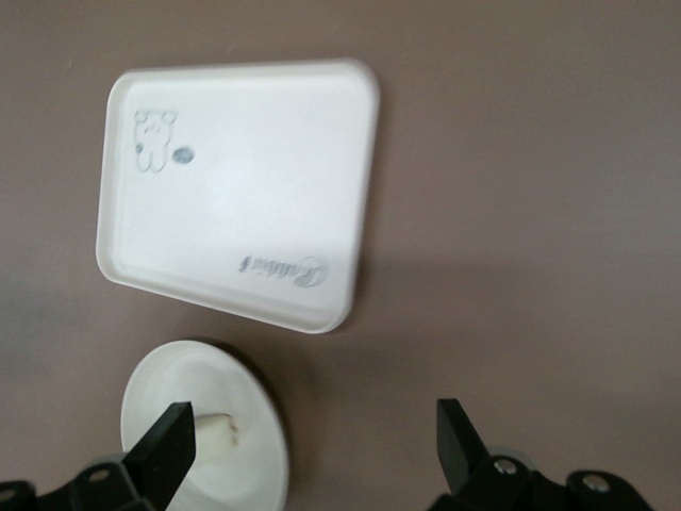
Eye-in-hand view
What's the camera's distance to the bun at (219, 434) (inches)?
about 14.8 in
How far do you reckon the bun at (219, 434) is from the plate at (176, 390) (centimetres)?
about 7.4 cm
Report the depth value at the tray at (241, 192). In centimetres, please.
about 37.8 cm
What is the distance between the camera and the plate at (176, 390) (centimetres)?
about 41.5 cm
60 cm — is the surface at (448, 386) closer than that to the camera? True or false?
true
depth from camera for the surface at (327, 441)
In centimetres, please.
about 35.1 cm
